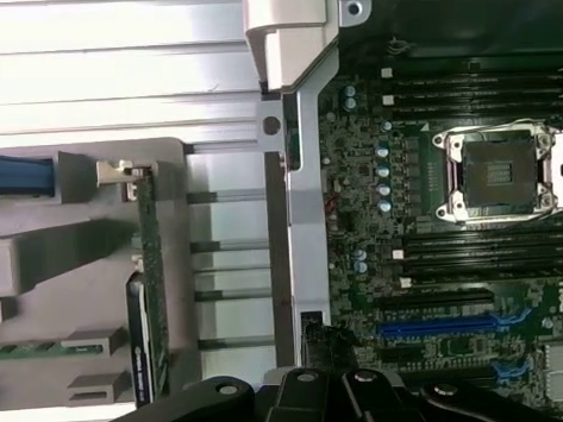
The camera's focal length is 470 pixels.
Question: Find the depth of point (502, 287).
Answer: Approximately 35.9 cm.

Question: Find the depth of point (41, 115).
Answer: Approximately 37.8 cm.

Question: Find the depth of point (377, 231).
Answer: Approximately 35.9 cm.

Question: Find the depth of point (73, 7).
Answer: Approximately 37.2 cm.

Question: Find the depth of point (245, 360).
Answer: Approximately 38.7 cm.

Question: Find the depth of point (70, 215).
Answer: Approximately 37.6 cm.

